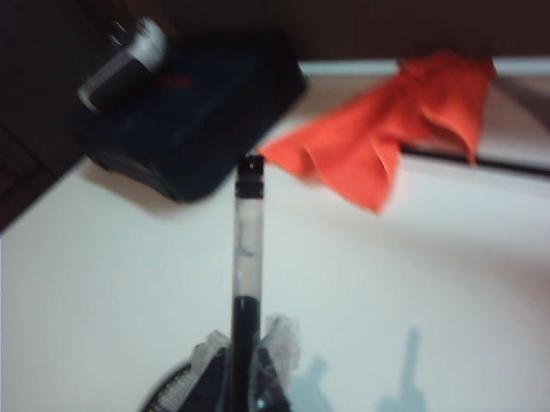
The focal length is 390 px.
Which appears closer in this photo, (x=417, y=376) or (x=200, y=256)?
(x=417, y=376)

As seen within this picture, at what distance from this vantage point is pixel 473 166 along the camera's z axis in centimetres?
36.7

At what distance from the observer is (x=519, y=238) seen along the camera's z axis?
0.999 ft

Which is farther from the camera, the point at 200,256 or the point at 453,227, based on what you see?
the point at 200,256

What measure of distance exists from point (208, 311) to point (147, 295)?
94 mm

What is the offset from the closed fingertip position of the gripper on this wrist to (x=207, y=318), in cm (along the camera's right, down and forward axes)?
(-6.2, 7.4, 28.8)

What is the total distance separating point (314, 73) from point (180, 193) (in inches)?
11.13

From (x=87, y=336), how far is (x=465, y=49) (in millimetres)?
526

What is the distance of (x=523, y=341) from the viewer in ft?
0.847

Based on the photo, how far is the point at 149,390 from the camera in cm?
35.5

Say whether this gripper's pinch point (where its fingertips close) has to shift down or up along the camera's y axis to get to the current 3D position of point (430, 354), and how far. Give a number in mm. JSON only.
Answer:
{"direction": "down", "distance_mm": 69}

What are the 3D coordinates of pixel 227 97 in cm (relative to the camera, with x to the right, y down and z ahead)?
(-6.7, -13.7, 49.8)

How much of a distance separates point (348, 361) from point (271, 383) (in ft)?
0.774

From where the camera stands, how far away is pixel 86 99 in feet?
1.888

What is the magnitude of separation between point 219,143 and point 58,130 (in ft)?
6.996

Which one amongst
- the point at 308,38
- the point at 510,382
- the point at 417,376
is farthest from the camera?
the point at 308,38

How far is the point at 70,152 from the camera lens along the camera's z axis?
2299 millimetres

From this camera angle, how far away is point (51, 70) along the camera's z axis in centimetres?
219.1

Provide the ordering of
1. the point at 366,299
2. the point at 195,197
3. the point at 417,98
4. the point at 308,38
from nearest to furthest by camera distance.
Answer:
the point at 366,299
the point at 417,98
the point at 195,197
the point at 308,38

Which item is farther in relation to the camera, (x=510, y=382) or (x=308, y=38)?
(x=308, y=38)

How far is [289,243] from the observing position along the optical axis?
404 mm

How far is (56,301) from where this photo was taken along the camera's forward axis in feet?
1.665

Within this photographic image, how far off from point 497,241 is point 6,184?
237.1 cm

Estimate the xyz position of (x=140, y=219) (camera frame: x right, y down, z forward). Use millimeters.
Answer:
(-198, 21, 557)

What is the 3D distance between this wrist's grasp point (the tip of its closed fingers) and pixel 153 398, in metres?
0.169

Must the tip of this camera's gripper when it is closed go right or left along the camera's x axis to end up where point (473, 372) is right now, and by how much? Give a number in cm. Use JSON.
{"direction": "right", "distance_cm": 13.6}

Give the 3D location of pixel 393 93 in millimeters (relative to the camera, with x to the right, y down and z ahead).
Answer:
(130, -128, 451)
